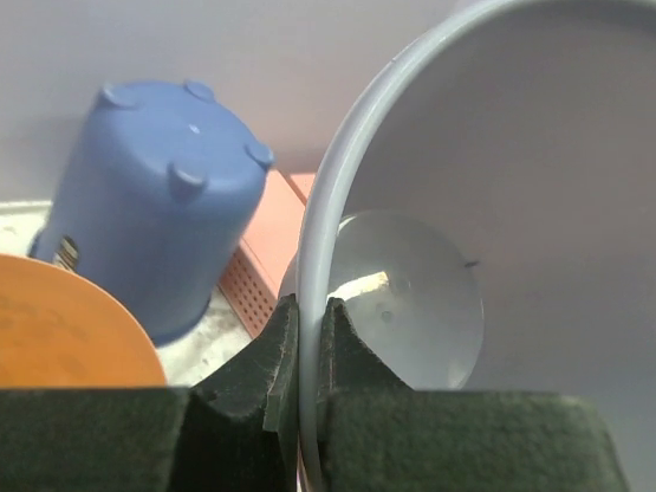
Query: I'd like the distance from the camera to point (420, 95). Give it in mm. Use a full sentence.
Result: The camera sees point (420, 95) at a depth of 186 millimeters.
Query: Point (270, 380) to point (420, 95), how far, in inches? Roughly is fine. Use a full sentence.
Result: Point (270, 380) and point (420, 95) are 6 inches apart.
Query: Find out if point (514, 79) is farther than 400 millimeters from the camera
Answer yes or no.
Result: No
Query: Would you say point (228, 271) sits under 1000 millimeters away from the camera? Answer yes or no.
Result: Yes
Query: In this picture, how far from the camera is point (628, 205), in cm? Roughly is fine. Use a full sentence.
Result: The distance from the camera to point (628, 205) is 23 centimeters.
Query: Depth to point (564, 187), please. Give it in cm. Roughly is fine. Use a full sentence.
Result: Looking through the camera, point (564, 187) is about 24 centimeters away.
